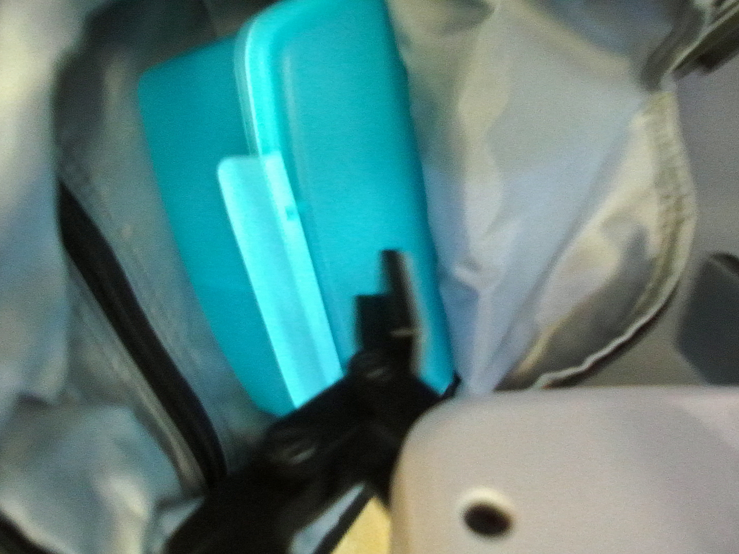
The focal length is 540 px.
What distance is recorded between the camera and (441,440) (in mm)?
74

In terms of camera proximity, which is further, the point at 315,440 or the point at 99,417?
the point at 99,417

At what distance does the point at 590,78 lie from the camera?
244mm

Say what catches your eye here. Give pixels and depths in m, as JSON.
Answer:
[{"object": "lunch box", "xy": [342, 154], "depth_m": 0.185}]

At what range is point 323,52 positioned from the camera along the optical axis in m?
0.17

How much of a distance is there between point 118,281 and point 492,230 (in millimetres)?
150

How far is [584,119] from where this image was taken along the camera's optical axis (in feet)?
0.81

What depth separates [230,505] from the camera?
0.09m

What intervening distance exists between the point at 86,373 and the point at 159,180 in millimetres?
79

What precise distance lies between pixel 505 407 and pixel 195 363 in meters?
0.18

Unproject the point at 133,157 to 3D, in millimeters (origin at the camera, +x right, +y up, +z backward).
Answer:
(-93, 47, -205)

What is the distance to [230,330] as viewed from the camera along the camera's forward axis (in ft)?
0.73

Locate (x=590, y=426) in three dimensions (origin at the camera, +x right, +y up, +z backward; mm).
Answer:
(30, -20, -76)

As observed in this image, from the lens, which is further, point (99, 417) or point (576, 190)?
point (576, 190)

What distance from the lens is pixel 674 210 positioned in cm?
28.2

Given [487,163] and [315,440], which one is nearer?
[315,440]

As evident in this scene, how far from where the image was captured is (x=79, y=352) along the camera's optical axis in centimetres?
19.1

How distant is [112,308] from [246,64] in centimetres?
10.7
